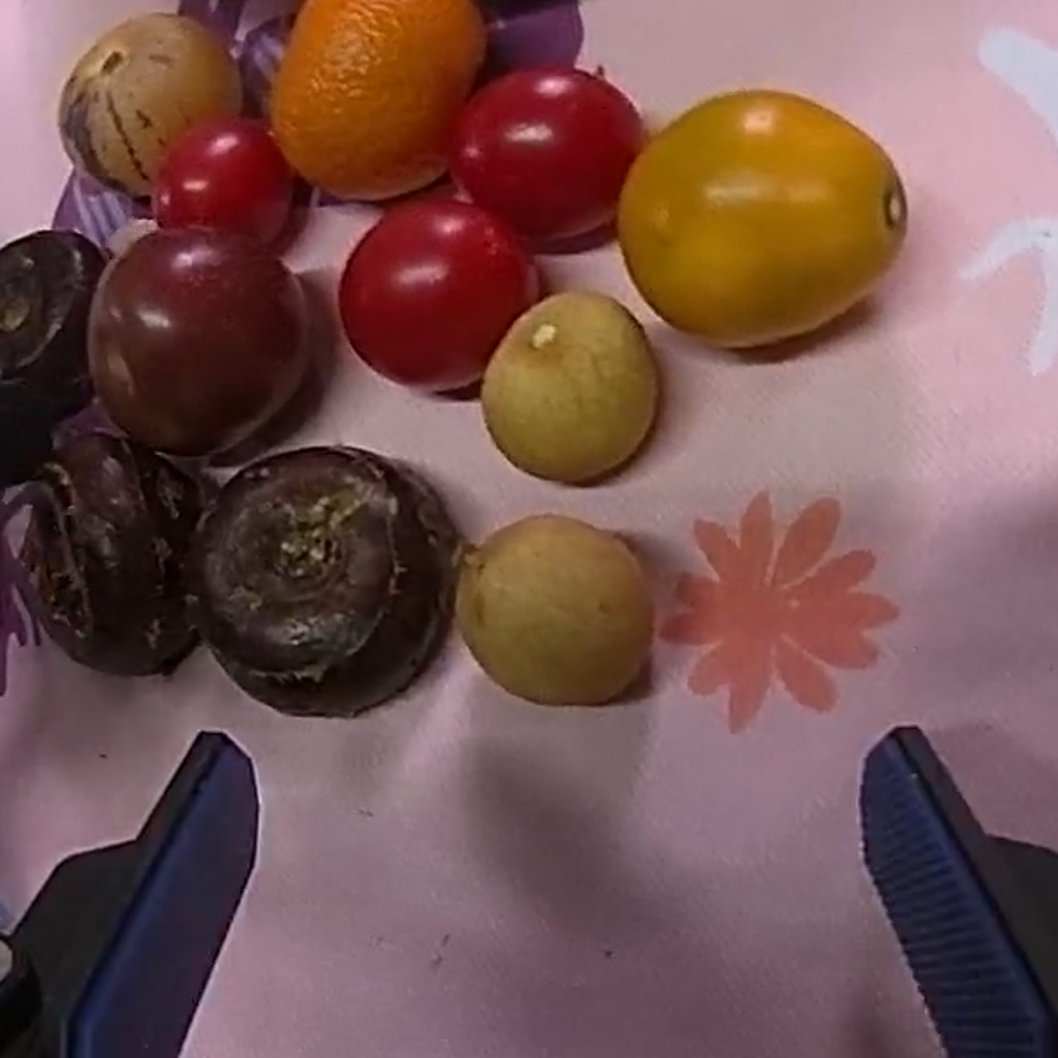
To switch this shot from landscape to portrait, suppose you rotate it a quarter turn to the left, counterclockwise. Would the tan round fruit at pixel (x=555, y=614) then sit below or above the similar dark fruit at pixel (x=324, y=552)?
Above.

With a dark bar growing down from the image's top, would the tan round fruit at pixel (x=555, y=614) stay uncovered longer than the yellow tomato at pixel (x=756, y=216)?
Yes.

Which side edge of the image is the similar dark fruit at pixel (x=324, y=552) not close to, left or right?
Right.

If you walked around to the far side and faced the camera, would the yellow tomato at pixel (x=756, y=216) be on your right or left relative to the tan round fruit at pixel (x=555, y=614)?
Left.

Of the two sideways gaps around the yellow tomato at pixel (x=756, y=216), is the gap to the left border the larger one?
Yes.

